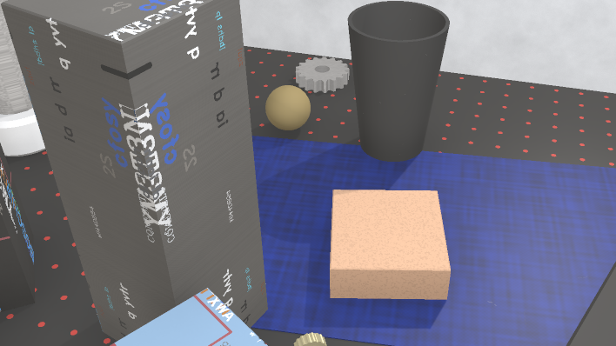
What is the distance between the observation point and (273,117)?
0.573m

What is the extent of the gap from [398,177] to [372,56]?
10.3 centimetres

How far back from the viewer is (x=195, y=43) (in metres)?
0.286

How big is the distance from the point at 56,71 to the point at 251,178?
0.113m

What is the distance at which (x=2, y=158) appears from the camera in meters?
0.434

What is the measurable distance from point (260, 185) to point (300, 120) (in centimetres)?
7.8

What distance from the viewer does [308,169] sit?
543mm

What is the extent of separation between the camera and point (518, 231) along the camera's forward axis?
47.5cm

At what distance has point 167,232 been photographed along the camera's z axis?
0.313m

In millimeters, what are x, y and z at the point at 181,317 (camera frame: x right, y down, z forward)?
(-61, 70, 322)

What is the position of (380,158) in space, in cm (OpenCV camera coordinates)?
(6.1, -1.2, 55.0)

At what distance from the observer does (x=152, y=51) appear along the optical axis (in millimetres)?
267

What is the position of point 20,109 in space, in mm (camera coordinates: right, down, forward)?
(-239, -53, 561)

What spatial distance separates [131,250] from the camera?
1.098 feet

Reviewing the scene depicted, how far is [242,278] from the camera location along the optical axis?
383mm
